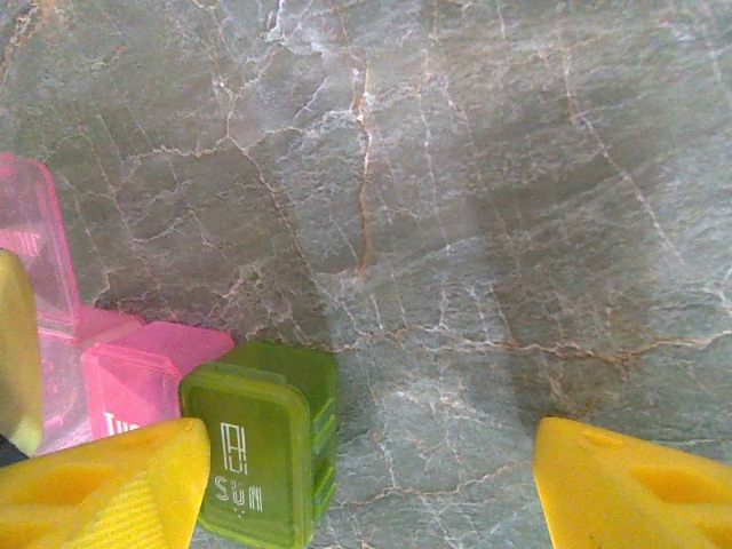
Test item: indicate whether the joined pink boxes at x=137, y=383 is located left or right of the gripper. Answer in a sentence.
Relative to the end effector, the joined pink boxes at x=137, y=383 falls on the left.

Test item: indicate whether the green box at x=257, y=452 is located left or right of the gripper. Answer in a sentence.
Relative to the end effector, the green box at x=257, y=452 falls on the left.

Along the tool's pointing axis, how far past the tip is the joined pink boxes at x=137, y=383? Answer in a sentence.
The joined pink boxes at x=137, y=383 lies ahead of the gripper tips, along the gripper axis, by 0.4 in.

